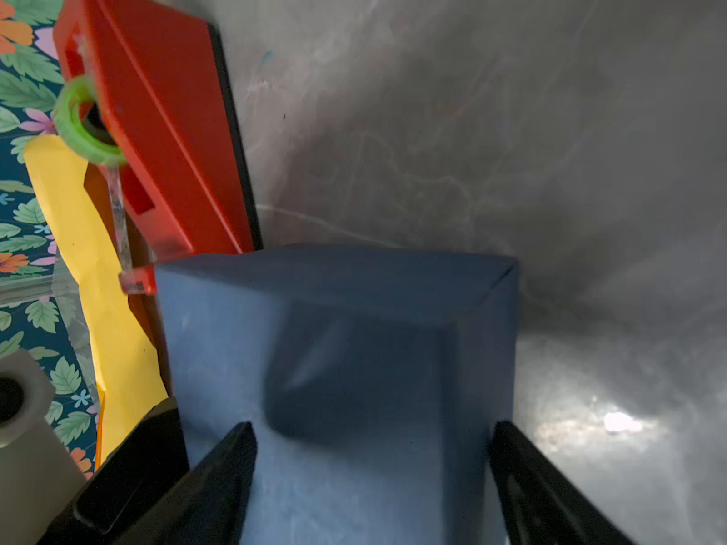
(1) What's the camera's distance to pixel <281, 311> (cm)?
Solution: I'd estimate 9 cm.
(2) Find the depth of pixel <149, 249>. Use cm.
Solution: Pixel <149, 249> sits about 20 cm away.
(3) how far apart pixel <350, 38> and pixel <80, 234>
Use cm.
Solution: It's about 50 cm.
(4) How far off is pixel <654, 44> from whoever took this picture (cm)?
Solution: It's roughly 8 cm from the lens.
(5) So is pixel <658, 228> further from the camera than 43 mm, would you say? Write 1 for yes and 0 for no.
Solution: 1
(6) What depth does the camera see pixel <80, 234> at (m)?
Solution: 0.44 m, roughly.
